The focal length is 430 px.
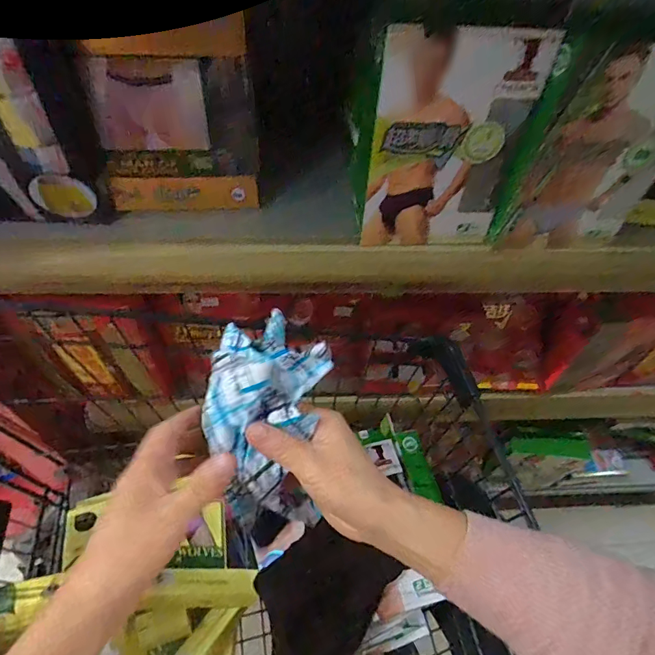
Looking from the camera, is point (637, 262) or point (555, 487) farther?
point (555, 487)

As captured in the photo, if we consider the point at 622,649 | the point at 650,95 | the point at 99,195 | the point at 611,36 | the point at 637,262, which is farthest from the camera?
the point at 637,262

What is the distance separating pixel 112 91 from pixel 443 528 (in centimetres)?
42.7

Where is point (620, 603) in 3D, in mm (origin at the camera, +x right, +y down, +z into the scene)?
(187, 176, 274)

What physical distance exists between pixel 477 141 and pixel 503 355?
38.5 centimetres

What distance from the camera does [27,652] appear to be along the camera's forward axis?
0.212m

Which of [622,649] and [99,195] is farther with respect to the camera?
[99,195]

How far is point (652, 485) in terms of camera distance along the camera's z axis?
1021mm

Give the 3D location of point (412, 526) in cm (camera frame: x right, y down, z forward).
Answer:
(5.7, 13.3, 28.8)

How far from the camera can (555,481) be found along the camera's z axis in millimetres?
896

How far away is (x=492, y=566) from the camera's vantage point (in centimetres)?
28.5

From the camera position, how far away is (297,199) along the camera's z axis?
416 millimetres

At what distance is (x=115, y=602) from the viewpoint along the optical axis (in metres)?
0.238

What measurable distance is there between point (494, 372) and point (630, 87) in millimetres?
430

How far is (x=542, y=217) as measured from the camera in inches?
15.60

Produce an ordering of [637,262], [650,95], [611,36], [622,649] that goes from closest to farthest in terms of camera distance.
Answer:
1. [622,649]
2. [611,36]
3. [650,95]
4. [637,262]

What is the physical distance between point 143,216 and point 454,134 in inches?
11.91

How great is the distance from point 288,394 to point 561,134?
0.294 m

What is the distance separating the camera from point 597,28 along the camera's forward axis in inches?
11.40

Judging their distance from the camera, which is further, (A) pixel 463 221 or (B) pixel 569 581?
(A) pixel 463 221

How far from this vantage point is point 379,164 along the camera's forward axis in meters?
0.357

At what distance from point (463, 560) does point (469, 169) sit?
0.991 feet

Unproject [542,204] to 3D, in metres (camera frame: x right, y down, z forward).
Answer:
(0.193, -0.111, 0.387)
